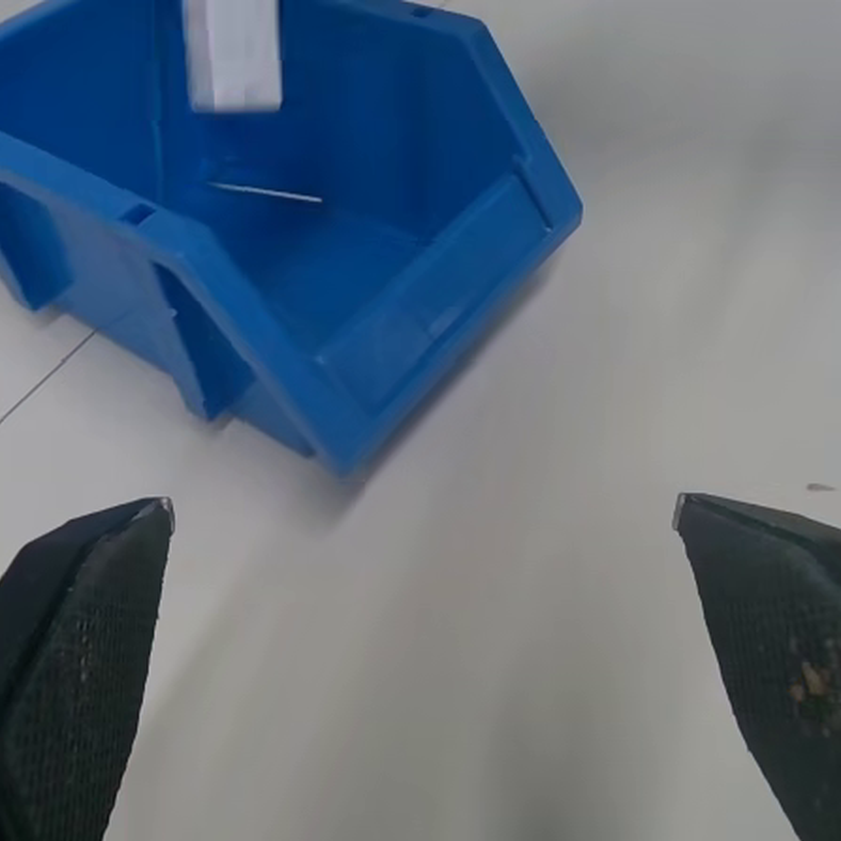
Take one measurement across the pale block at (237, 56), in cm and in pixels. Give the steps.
Physical size: about 2.3 cm
Opposite edges: (187, 56), (279, 56)
Size in pixels = 279 - 187 = 92 px
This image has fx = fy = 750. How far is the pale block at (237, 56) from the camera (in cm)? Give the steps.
Depth = focal length * physical size / size in pixels = 750 * 2.3 / 92 = 18.7 cm
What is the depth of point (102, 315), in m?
0.25
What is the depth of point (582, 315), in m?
0.24
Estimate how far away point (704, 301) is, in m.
0.24
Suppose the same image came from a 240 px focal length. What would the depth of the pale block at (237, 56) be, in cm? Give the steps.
Depth = focal length * physical size / size in pixels = 240 * 2.3 / 92 = 6.0 cm
